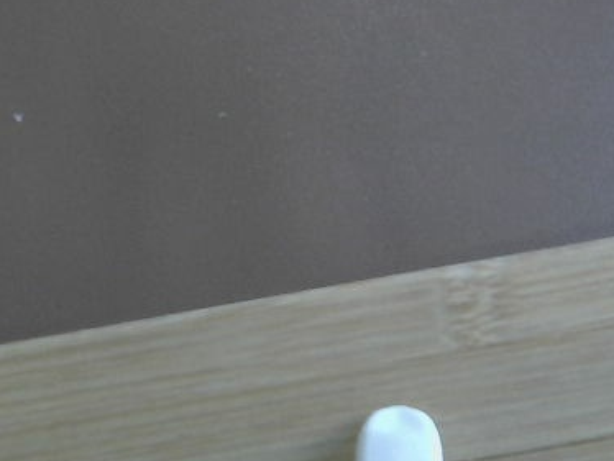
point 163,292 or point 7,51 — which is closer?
point 163,292

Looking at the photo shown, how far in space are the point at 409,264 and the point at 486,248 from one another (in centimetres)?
2.0

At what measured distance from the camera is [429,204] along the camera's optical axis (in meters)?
0.192

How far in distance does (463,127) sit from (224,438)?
3.85 inches

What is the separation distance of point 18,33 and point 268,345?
0.390 feet

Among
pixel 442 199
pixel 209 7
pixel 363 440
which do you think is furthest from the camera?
pixel 209 7

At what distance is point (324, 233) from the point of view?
0.193 metres

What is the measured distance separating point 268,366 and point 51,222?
0.074m

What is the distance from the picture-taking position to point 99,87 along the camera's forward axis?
0.210 metres

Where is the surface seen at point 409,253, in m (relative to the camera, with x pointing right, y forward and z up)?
(0.026, 0.189, -0.006)

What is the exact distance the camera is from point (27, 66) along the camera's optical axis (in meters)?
0.214

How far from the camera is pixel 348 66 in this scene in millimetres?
204

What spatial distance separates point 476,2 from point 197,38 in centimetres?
7.8

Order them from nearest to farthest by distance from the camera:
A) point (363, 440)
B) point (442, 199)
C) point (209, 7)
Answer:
1. point (363, 440)
2. point (442, 199)
3. point (209, 7)

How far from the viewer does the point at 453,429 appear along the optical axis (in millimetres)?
160

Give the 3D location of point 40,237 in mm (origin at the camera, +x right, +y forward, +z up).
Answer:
(-69, 200, -2)

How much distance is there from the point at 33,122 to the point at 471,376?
0.134 meters

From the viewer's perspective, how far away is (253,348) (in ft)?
0.556

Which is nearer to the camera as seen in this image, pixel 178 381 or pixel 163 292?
pixel 178 381

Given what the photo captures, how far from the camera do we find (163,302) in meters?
0.192

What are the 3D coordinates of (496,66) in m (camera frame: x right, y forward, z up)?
(0.051, 0.200, 0.044)

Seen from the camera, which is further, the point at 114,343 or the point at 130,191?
the point at 130,191

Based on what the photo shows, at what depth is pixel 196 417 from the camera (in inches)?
6.55
